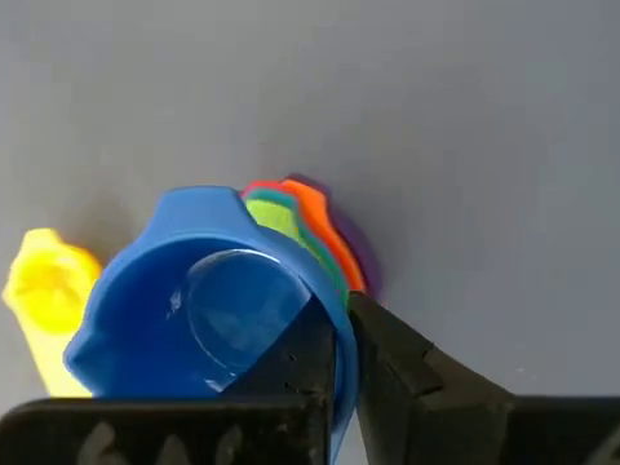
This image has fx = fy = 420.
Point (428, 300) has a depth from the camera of 192 mm.
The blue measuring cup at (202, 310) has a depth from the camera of 124 mm.
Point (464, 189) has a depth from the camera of 184 mm.
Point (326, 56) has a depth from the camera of 192 mm.
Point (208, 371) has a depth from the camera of 121 mm.
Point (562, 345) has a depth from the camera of 180 mm.
